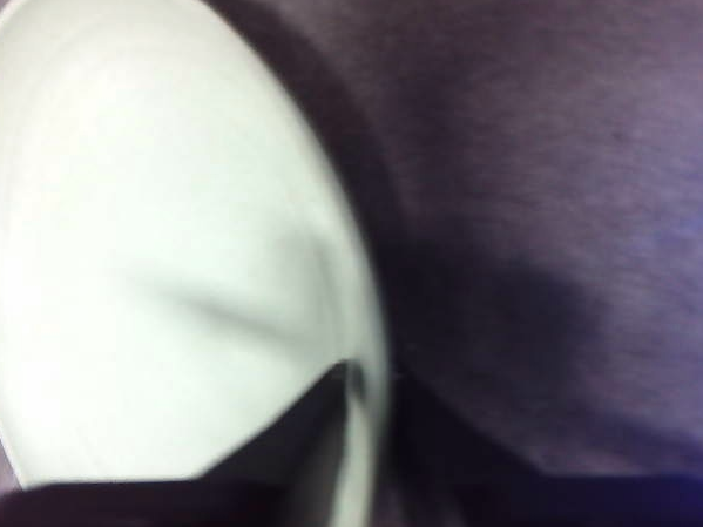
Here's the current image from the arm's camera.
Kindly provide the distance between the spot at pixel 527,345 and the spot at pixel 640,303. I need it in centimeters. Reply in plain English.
Looks like 2.4 cm.
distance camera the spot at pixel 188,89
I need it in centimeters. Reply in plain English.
Its depth is about 15.1 cm.
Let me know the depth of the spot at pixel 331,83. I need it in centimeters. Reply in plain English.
I'd say 13.1 cm.
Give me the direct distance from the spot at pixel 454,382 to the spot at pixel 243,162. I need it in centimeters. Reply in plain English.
Estimated: 8.0 cm.
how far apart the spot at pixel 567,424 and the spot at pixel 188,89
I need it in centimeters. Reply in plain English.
They're about 12.9 cm apart.
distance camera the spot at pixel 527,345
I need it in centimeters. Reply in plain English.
11.6 cm.
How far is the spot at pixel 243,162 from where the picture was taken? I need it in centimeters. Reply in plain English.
Roughly 14.5 cm from the viewpoint.
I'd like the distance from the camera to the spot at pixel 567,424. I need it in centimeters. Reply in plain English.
Approximately 11.4 cm.
